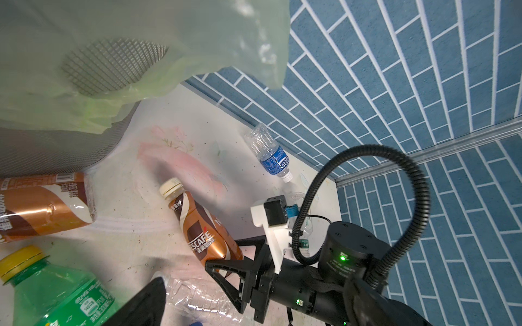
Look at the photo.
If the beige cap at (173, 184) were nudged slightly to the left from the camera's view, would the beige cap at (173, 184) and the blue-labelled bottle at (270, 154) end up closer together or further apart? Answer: further apart
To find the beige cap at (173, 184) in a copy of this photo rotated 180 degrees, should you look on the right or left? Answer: right
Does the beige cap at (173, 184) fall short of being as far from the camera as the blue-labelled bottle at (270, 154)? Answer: yes
